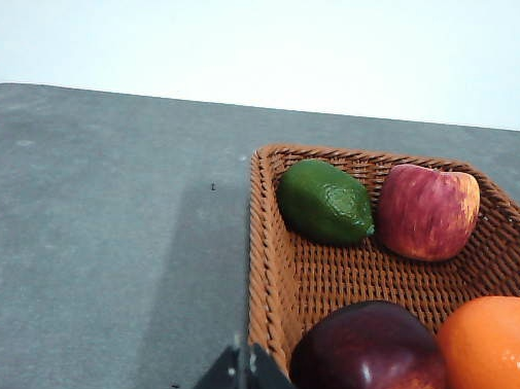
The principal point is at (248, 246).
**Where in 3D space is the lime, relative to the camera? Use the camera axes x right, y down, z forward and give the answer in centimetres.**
5.7, -3.2, 34.4

